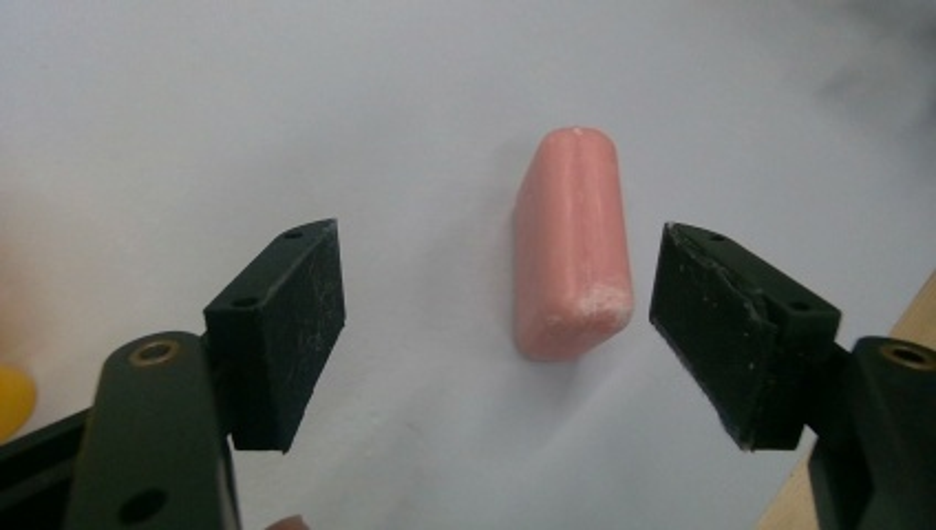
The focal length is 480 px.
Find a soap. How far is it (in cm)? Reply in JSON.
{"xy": [572, 292], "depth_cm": 14.7}
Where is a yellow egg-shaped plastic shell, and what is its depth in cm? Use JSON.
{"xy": [18, 387], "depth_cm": 15.8}
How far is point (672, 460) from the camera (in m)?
0.179
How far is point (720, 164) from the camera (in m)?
0.241
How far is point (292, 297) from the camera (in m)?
0.085
